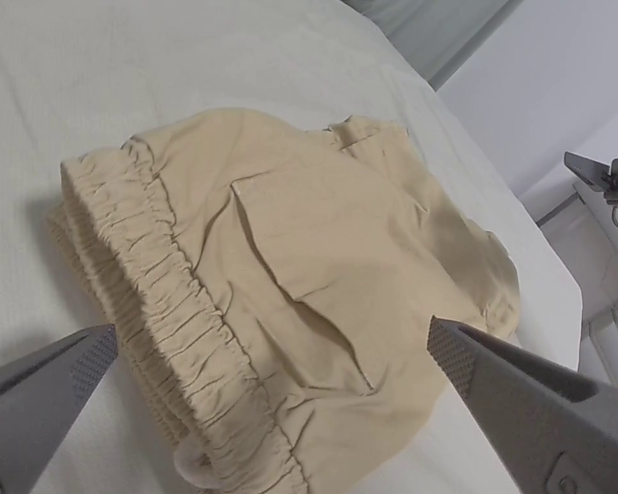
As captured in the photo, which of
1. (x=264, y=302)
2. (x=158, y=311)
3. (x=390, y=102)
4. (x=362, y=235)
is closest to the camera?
(x=158, y=311)

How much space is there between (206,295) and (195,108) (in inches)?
6.59

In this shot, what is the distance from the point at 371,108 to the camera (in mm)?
493

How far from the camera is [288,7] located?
0.568 m

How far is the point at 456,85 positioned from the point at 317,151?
2.129m

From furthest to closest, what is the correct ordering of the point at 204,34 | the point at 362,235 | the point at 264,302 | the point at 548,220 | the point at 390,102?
the point at 548,220 → the point at 390,102 → the point at 204,34 → the point at 362,235 → the point at 264,302

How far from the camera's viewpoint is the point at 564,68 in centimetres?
151.0

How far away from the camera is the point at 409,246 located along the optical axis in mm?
280

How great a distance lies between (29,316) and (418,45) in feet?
6.518

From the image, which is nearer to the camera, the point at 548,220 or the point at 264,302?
the point at 264,302

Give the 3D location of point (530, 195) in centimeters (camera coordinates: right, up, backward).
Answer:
(155.2, 28.5, -212.6)

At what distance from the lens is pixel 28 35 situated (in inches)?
5.81

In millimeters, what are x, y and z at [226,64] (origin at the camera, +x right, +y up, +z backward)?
(-79, 178, -288)

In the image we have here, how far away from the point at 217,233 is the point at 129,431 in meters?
0.090

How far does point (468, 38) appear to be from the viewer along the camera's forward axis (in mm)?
1635

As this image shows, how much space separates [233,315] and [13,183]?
0.121 m

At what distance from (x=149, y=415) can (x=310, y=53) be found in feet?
1.662

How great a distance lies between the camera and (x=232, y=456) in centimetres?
10.1

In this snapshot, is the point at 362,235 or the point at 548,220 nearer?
the point at 362,235

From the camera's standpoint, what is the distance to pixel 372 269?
0.224m

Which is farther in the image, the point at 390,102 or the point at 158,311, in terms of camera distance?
the point at 390,102

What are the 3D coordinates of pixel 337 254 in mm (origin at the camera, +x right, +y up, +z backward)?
(17, -5, -207)

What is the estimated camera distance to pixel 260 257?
6.44 inches
